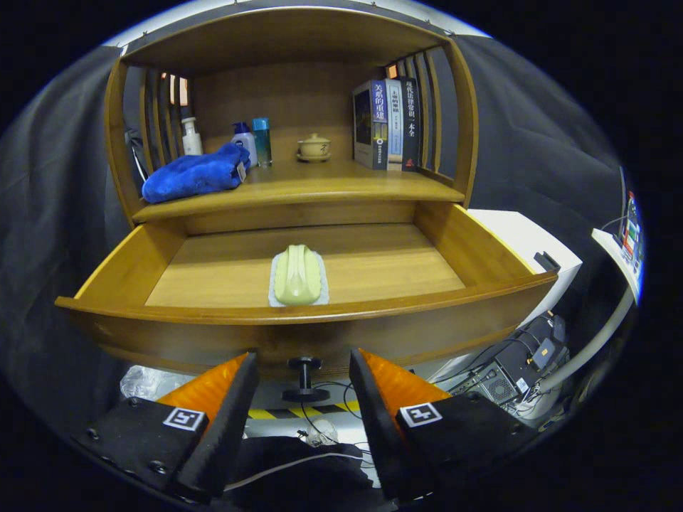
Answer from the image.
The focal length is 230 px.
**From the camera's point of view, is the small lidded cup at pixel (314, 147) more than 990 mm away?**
No.

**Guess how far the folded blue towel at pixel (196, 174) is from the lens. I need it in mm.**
300

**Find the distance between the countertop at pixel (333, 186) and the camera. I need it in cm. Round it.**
36

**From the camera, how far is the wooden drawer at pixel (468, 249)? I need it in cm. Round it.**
34

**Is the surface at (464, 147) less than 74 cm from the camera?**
Yes.

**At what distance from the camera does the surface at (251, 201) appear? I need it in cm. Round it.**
31

